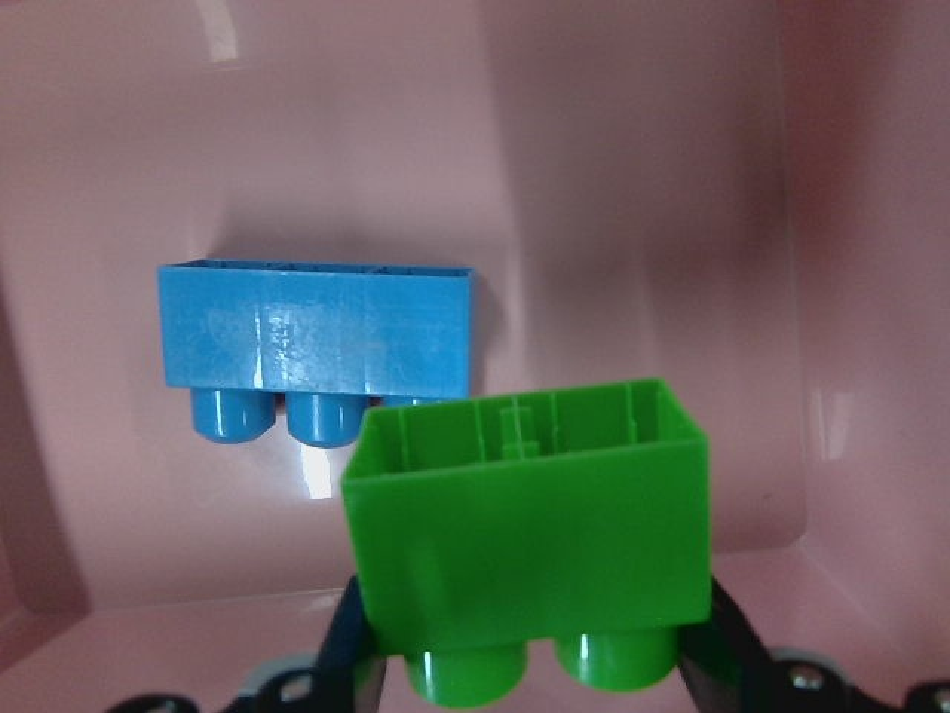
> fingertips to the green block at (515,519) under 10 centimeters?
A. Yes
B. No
A.
